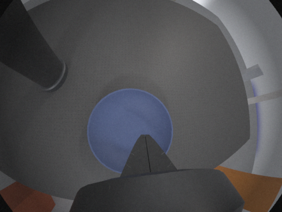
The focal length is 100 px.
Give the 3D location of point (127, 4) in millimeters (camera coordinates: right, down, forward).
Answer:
(-59, -433, 285)

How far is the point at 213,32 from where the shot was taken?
42.6 centimetres

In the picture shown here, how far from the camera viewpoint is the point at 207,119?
0.906 ft

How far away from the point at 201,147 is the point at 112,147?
24.9 centimetres

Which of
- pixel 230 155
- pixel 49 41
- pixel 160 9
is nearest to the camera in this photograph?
pixel 49 41

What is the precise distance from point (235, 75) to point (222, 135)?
391 millimetres

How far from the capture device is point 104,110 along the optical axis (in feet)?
0.622

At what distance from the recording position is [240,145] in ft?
1.081

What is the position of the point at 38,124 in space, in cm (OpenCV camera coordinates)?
(-24.8, 4.4, 15.7)

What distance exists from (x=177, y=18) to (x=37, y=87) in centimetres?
59.5

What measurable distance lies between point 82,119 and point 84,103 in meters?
0.036

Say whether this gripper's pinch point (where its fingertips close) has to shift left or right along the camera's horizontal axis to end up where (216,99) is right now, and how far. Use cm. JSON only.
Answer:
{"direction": "right", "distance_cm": 26.9}

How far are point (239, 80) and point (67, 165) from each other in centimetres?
85.5

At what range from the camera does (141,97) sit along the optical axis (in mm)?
206

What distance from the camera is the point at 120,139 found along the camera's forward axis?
0.663 feet

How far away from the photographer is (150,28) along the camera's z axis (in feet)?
0.923

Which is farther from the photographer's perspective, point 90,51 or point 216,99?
point 216,99

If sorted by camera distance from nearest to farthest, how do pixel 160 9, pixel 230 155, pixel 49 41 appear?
1. pixel 49 41
2. pixel 230 155
3. pixel 160 9

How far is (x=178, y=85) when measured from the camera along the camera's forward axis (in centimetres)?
26.4

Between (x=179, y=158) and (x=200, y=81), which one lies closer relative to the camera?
(x=179, y=158)

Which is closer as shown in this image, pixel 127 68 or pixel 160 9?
pixel 127 68

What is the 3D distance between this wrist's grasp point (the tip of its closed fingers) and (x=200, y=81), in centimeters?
28.1

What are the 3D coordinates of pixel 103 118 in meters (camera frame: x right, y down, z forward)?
(-0.073, 0.024, 0.192)

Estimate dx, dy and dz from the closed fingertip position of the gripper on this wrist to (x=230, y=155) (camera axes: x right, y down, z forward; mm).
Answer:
(387, 182, 176)

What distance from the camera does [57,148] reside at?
0.165 meters

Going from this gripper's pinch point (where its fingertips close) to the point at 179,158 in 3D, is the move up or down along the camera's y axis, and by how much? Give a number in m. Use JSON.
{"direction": "down", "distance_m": 0.100}

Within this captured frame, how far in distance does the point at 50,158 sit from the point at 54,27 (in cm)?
41.5
